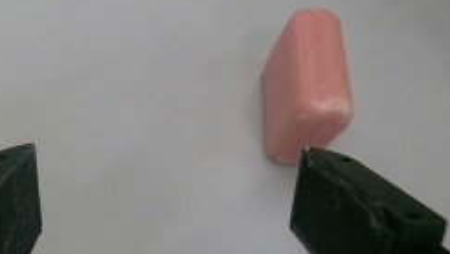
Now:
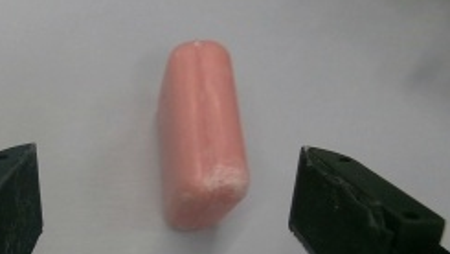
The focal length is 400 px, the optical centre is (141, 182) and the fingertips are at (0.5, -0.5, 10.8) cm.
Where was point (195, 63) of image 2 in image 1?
[312, 23]
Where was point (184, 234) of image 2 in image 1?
[280, 168]
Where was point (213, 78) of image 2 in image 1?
[327, 35]
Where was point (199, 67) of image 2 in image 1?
[315, 26]
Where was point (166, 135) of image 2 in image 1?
[277, 82]
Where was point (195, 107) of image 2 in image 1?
[312, 55]
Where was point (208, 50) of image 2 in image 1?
[323, 16]
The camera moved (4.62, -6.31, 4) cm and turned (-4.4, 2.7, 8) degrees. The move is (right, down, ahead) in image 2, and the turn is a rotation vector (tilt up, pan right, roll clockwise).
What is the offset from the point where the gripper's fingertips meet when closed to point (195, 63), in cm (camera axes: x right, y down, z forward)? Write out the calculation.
Match in image 1: (312, 23)
Lens distortion: small
Corrected for the turn = (312, 23) rotated by (4.4, -2.7, -8) degrees = (270, -32)
Shift in y = -32 − 63 = -95 px
Pixels from centre = -32 − 182 = -214 px
Depth = (focal length × move down − pixels from centre × move ahead) / shift = (400 × (-6.31) − (-214) × 4) / (-95) = (-2524 − (-856)) / (-95) = -1668 / (-95) = 17.6 cm
Right of the camera = (x − centre x) × depth / focal length = (195 − 141) × 17.6 / 400 = 2.4 cm
Down from the camera = (y − centre y) × depth / focal length = (63 − 182) × 17.6 / 400 = -5.2 cm
From the fingertips = (right, down, depth) − fingertips = (2.4, -5.2, 17.6) − (0.5, -0.5, 10.8) = (1.9, -4.7, 6.8) cm
Between the fingers? no
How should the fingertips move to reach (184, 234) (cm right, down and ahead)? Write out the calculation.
Match in image 1: (280, 168)
Lens distortion: small
Corrected for the turn = (280, 168) rotated by (4.4, -2.7, -8) degrees = (255, 120)
Shift in y = 120 − 234 = -114 px
Pixels from centre = 120 − 182 = -62 px
Depth = (focal length × move down − pixels from centre × move ahead) / shift = (400 × (-6.31) − (-62) × 4) / (-114) = (-2524 − (-248)) / (-114) = -2276 / (-114) = 20.0 cm
Right of the camera = (x − centre x) × depth / focal length = (184 − 141) × 20.0 / 400 = 2.1 cm
Down from the camera = (y − centre y) × depth / focal length = (234 − 182) × 20.0 / 400 = 2.6 cm
From the fingertips = (right, down, depth) − fingertips = (2.1, 2.6, 20.0) − (0.5, -0.5, 10.8) = (1.6, 3.1, 9.2) cm
Between the fingers? no
